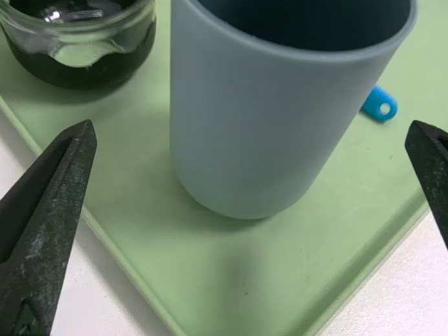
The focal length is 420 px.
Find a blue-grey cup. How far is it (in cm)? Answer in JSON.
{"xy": [293, 2], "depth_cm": 16.1}
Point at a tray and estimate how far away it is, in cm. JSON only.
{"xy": [244, 281], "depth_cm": 17.3}
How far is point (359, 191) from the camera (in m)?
0.20
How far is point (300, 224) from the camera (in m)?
0.19
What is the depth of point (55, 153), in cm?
10.2
